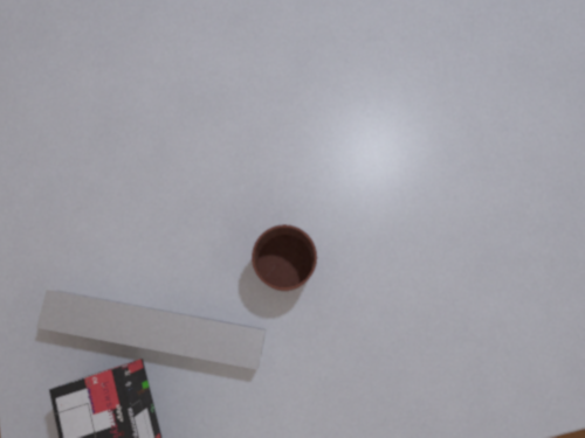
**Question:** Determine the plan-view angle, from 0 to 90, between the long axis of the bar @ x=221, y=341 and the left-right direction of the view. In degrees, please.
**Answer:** 10

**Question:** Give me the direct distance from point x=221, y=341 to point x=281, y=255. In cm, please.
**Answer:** 8.7

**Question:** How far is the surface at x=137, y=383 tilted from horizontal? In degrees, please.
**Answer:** 90

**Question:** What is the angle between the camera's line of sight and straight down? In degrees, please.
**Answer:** 10

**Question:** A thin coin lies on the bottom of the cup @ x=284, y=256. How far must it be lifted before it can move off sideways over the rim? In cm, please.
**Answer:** 4.2

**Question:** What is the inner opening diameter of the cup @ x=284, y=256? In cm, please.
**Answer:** 4.7

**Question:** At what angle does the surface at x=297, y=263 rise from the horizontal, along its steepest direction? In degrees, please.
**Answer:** 0

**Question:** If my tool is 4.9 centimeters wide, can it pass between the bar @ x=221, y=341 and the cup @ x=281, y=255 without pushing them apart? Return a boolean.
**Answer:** False

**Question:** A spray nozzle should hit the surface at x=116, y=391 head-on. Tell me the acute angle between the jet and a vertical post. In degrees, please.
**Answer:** 0

